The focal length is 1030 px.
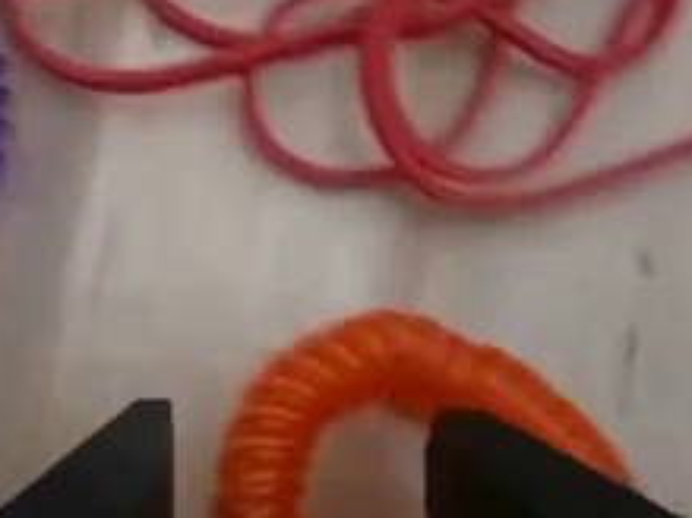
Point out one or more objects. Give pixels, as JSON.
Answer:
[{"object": "orange coil band", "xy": [368, 494]}]

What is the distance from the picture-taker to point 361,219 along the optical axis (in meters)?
0.13

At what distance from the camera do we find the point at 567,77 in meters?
0.14

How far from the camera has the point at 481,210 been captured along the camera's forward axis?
0.432 feet

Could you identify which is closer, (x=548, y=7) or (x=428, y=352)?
(x=428, y=352)

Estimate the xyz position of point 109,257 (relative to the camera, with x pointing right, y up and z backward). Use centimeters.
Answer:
(-2.9, 0.0, -12.2)

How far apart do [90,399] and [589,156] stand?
0.07m

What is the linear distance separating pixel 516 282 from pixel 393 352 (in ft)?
0.08

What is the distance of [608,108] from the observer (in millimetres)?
137

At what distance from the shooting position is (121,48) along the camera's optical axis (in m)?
0.13

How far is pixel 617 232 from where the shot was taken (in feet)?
0.44

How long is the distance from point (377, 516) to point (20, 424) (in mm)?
43

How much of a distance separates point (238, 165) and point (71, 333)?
0.03 m

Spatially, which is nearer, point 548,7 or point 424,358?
point 424,358

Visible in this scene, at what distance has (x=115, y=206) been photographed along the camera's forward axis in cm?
12.3

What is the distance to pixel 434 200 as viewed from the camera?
13.1 cm

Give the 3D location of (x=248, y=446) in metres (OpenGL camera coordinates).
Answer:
(-0.011, -0.020, -0.107)
